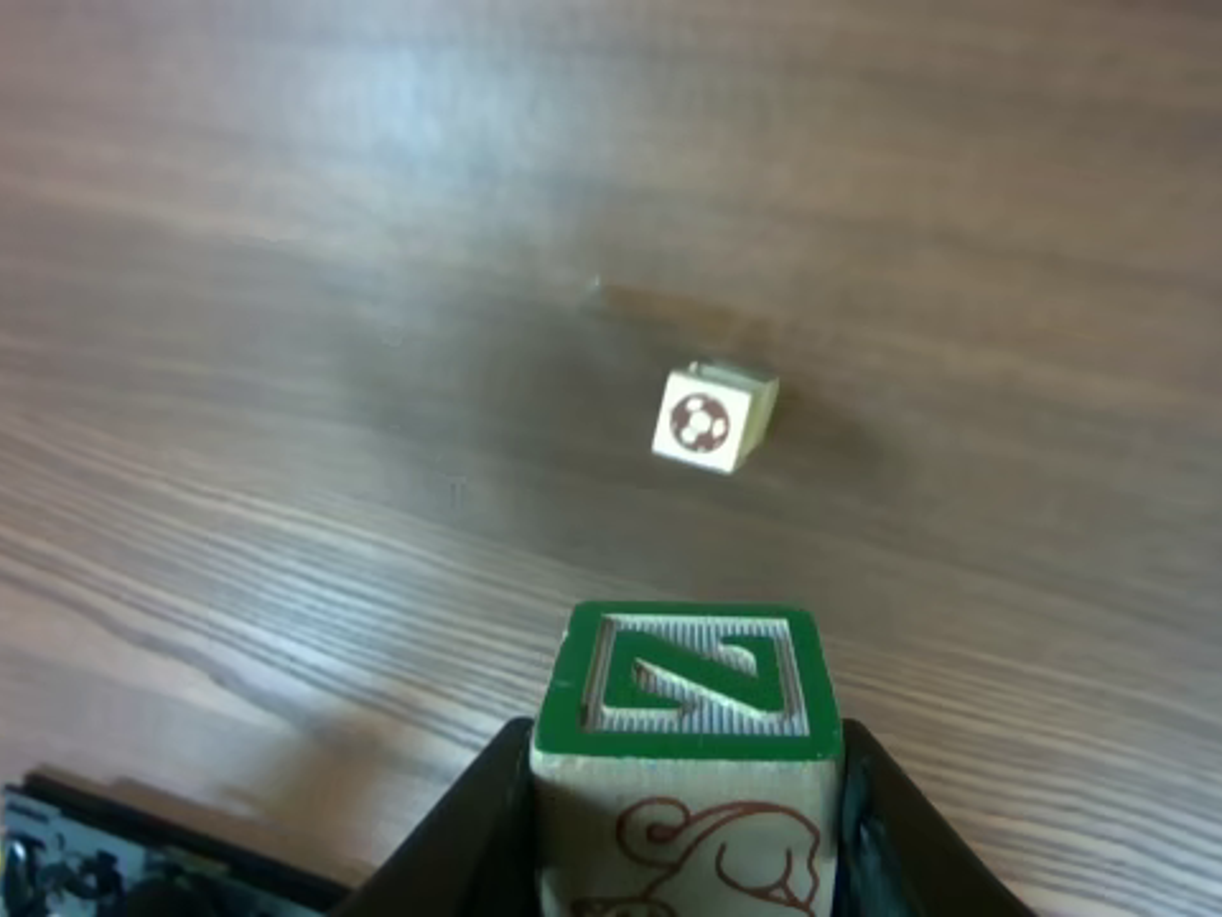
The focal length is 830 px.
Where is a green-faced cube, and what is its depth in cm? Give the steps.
Pixel: (688, 742)
Endpoints: (533, 759), (841, 759)
Size in pixels = 841 - 533 = 308 px
Actual size ~ 2.9 cm
Depth = focal length * actual size / size in pixels = 830 * 2.9 / 308 = 7.8 cm
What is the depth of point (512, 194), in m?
0.393
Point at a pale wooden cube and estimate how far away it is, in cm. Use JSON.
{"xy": [716, 396], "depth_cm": 29.1}
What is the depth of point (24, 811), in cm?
50.4
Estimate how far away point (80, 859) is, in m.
0.490
